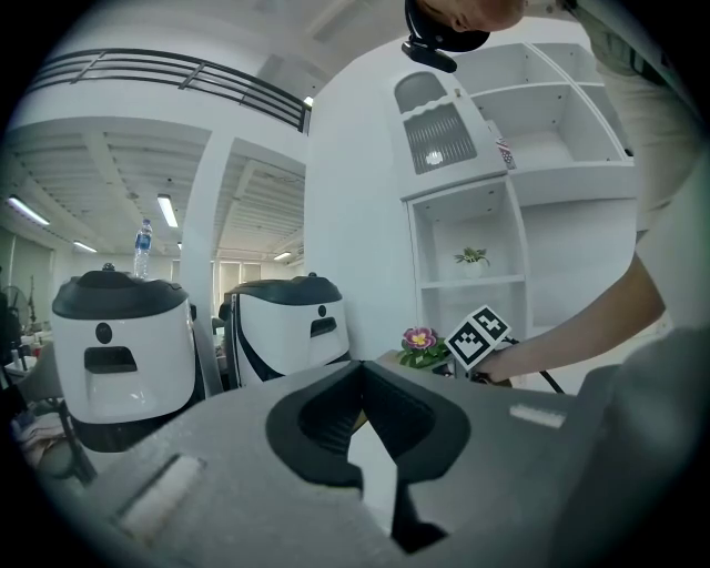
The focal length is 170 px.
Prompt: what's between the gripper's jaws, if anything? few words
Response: a flat, white pointed piece

Prompt: the flowers at pixel [421, 341] vs point [215, 261], which is further away
Response: point [215, 261]

Prompt: camera to point [460, 315] distance pls
Roughly is fine.
Response: 63 cm

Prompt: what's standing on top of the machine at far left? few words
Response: a plastic water bottle

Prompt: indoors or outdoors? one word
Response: Indoors

